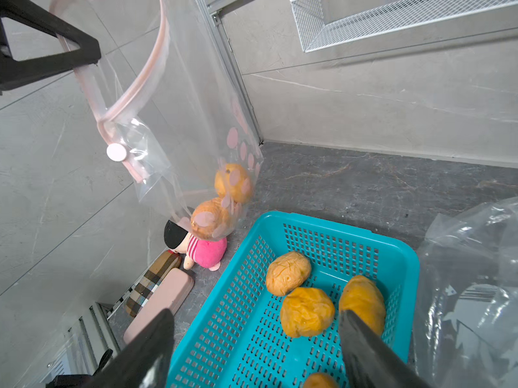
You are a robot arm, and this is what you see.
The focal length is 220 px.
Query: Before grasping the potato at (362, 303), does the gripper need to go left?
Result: nope
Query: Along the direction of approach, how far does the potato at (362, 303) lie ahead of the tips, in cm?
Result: around 14.8 cm
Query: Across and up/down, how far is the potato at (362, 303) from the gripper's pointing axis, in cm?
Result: 14.3 cm right, then 17.6 cm down
